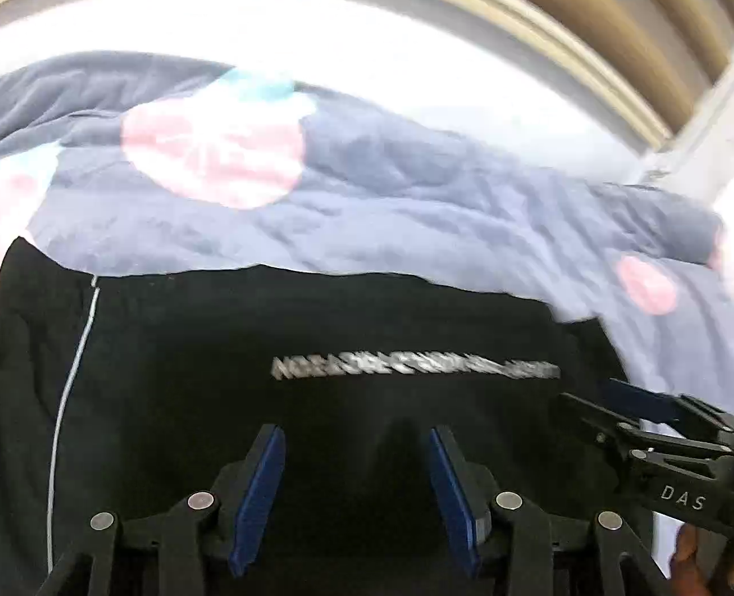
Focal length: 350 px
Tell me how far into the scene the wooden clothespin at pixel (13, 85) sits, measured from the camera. I can't spot any wooden clothespin.
If I'm looking through this camera, how far away is the grey-blue blanket at pixel (423, 202)? 16.3 inches
